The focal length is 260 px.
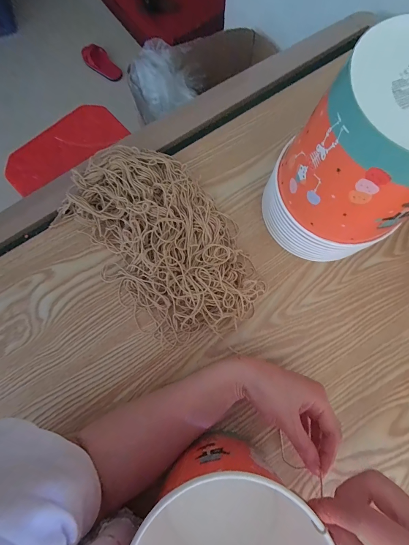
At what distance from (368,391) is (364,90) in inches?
13.20

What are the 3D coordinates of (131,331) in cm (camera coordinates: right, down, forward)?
(-9.8, 7.9, 35.3)

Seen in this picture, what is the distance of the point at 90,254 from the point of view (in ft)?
1.23

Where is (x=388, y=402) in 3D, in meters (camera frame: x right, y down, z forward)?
(0.235, 0.166, 0.334)

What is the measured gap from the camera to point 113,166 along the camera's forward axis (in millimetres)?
344

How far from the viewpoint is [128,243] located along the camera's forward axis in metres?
0.34

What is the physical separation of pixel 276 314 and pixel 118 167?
0.949 feet

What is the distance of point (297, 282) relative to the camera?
36.9 cm

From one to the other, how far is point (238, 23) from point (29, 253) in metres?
0.89

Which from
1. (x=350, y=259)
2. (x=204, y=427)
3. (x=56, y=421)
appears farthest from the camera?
(x=350, y=259)

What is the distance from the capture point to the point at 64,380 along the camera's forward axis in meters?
0.34

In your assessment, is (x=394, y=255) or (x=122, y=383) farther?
(x=394, y=255)

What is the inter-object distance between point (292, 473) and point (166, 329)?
23.3 cm

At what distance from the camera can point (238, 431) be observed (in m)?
0.33

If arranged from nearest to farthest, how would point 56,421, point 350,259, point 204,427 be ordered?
point 204,427 < point 56,421 < point 350,259

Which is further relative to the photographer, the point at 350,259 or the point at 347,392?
the point at 350,259

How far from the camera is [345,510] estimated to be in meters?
0.20

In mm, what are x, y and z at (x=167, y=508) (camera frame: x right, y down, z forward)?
(-43, 279, 309)

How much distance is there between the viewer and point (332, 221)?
271 mm

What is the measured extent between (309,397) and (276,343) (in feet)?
0.30

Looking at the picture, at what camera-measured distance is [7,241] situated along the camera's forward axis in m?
0.39

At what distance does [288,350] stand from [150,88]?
0.70 m

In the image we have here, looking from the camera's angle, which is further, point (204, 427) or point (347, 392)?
point (347, 392)
